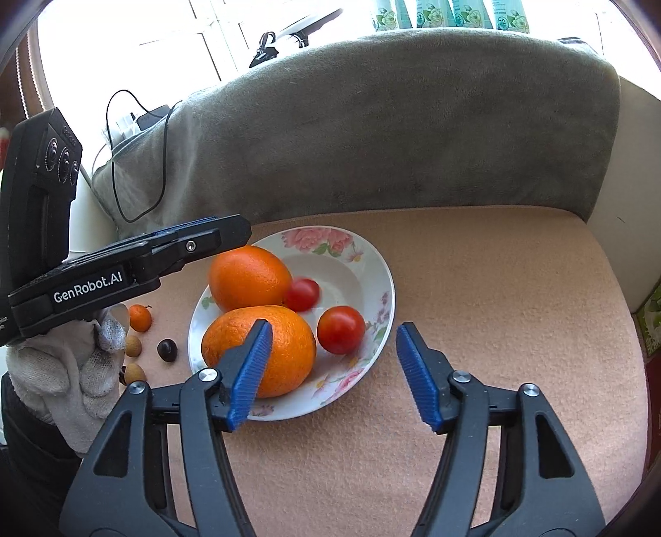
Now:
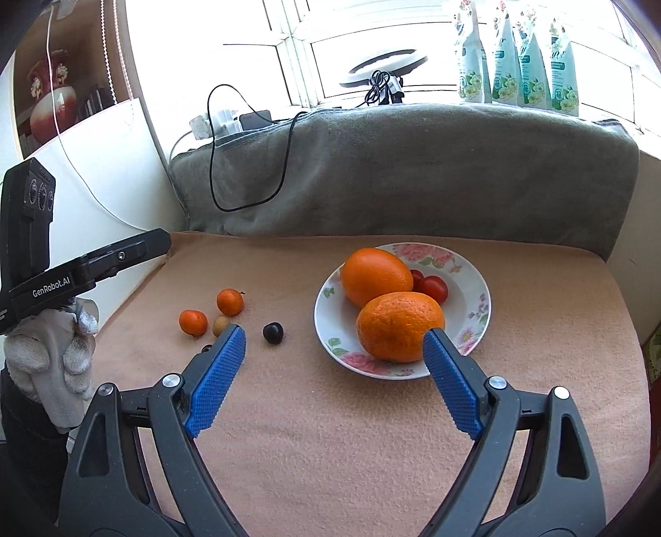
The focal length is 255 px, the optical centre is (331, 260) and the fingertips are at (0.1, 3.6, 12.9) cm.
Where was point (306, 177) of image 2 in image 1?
[186, 172]
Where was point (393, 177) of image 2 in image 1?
[268, 150]
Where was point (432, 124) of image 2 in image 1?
[298, 73]
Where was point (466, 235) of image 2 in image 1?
[384, 206]
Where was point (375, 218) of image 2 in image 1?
[266, 202]
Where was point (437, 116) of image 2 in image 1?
[304, 61]
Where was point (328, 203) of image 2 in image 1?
[211, 195]
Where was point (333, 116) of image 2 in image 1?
[198, 97]
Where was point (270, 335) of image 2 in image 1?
[164, 354]
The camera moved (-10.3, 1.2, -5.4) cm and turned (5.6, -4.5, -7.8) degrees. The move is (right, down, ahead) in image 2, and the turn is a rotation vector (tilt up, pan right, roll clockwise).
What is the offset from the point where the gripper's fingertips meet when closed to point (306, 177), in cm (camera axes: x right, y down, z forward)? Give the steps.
Match in image 1: (186, 172)
Lens distortion: too large to triangulate
Estimated depth ≈ 33.2 cm
Right of the camera ≈ -3.4 cm
Down from the camera ≈ -11.3 cm
From the fingertips = (right, down, depth) − fingertips = (-3.4, -11.3, 33.2) − (0.1, 3.6, 12.9) = (-3.5, -14.9, 20.3) cm
Is that point where the fingertips would close? no
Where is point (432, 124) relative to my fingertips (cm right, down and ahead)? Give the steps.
Match in image 1: (298, 73)
Lens distortion: too large to triangulate
Estimated depth ≈ 23.6 cm
Right of the camera ≈ 11.0 cm
Down from the camera ≈ -14.9 cm
From the fingertips = (right, down, depth) − fingertips = (11.0, -14.9, 23.6) − (0.1, 3.6, 12.9) = (10.9, -18.5, 10.7) cm
Is that point where the fingertips would close? no
